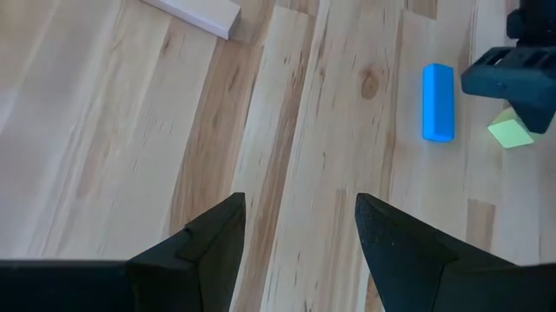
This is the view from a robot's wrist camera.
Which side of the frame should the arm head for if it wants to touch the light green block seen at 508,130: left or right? right
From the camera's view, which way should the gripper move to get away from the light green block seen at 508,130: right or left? left
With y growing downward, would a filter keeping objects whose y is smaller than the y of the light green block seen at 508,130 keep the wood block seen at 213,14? yes
